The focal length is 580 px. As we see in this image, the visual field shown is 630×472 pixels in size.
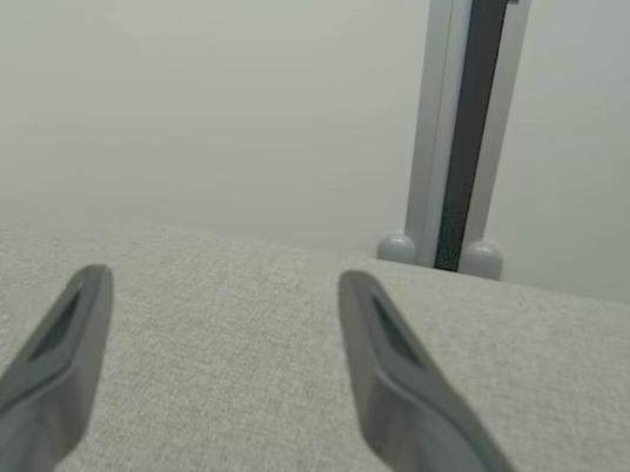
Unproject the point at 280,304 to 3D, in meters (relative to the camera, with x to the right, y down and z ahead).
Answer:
(-0.016, 0.031, 0.264)

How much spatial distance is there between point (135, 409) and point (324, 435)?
0.07 metres

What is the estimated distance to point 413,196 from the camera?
1.980ft

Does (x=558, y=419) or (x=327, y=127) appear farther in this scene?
(x=327, y=127)

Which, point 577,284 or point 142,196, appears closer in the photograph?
point 577,284

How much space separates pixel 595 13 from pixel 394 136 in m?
0.19

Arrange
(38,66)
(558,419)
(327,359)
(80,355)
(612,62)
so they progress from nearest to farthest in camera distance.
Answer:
(80,355)
(558,419)
(327,359)
(612,62)
(38,66)

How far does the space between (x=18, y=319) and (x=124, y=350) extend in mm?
57

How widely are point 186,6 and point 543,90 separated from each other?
0.35 meters

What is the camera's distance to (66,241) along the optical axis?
1.062 ft

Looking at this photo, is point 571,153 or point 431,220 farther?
point 431,220

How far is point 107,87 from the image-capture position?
639mm

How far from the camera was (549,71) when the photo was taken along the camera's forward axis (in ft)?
1.74

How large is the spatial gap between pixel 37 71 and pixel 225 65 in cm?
24.6

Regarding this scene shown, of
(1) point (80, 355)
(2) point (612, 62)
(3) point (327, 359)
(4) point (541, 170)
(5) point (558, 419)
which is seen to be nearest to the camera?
(1) point (80, 355)

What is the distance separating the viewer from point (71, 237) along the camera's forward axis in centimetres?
32.8

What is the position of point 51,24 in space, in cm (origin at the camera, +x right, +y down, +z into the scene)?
(-29.9, -24.2, 62.4)

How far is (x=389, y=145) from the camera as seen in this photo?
586mm

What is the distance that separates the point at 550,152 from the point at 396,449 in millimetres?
529

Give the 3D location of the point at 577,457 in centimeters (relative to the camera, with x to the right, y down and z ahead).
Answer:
(8.0, 6.8, 18.7)

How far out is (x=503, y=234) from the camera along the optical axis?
600mm

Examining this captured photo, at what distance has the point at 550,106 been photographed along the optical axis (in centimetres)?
54.2

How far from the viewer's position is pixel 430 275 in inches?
12.32
